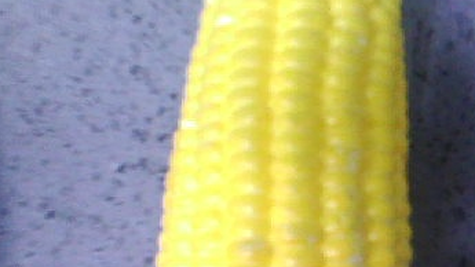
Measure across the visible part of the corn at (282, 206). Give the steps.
Actual size: about 4.2 cm
Endpoints: (164, 206), (408, 206)
Size in pixels = 408 - 164 = 244 px
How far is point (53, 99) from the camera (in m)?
0.181
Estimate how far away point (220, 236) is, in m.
0.105
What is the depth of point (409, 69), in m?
0.164
